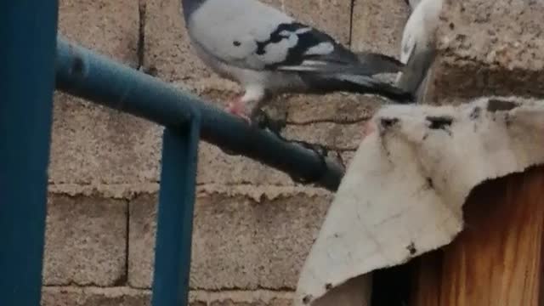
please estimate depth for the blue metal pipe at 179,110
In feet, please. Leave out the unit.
9.2
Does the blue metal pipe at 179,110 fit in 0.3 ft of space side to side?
Yes.
